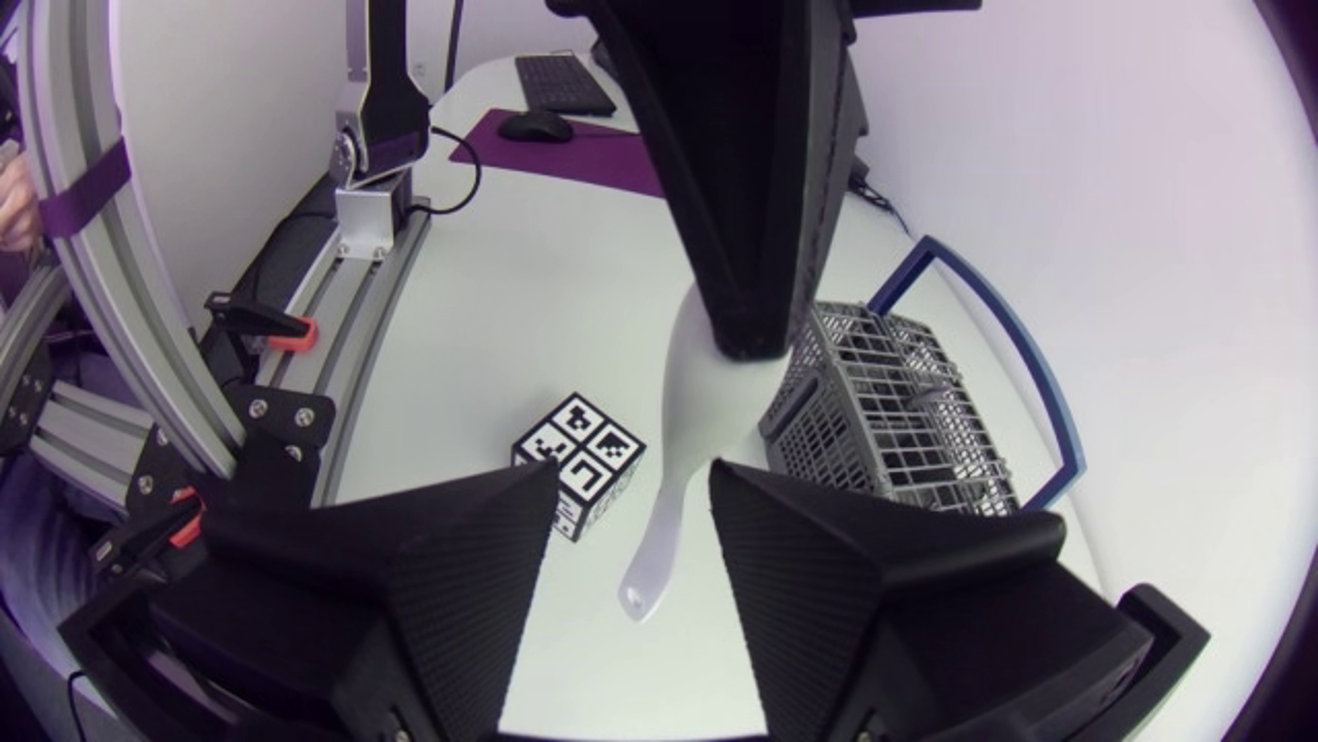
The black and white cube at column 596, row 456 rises 6.0 cm from the table.
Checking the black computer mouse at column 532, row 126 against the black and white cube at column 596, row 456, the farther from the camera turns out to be the black computer mouse.
